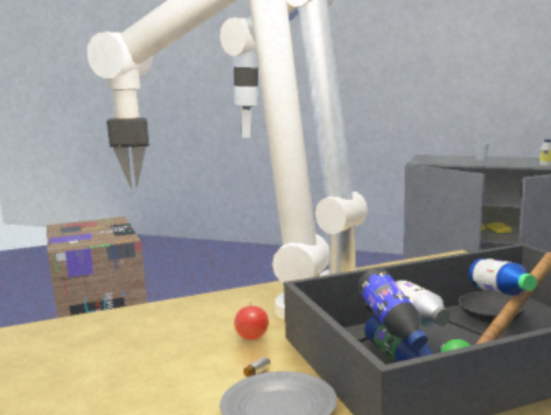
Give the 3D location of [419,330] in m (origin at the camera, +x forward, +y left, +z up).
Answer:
(0.954, -0.235, -0.202)

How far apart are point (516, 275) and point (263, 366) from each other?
490 millimetres

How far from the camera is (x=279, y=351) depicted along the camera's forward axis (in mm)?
1139

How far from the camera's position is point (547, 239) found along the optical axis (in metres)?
2.48

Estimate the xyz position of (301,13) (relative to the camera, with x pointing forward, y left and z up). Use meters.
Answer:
(1.348, -0.059, 0.432)

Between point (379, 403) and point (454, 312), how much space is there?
0.52 metres

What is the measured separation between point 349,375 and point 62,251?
1418 millimetres

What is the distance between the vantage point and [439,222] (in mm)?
2717

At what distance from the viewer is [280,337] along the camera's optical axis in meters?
1.20

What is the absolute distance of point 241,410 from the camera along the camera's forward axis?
3.052 feet

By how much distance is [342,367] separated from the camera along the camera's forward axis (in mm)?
932

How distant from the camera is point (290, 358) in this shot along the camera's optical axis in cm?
110.9

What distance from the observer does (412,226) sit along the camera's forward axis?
285.5 centimetres

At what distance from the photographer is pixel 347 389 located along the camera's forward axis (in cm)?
92.0

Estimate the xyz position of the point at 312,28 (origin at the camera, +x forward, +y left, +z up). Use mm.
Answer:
(1337, -83, 396)

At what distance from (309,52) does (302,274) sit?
0.50 m

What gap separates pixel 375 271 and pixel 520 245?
47.7 cm
